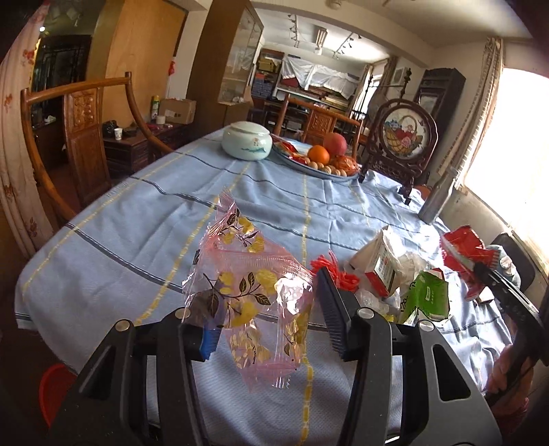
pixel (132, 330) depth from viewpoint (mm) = 59
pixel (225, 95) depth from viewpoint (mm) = 2246
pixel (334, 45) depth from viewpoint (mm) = 3057
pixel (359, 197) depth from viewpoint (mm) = 544
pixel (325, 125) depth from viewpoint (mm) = 1251
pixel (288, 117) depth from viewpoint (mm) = 3635
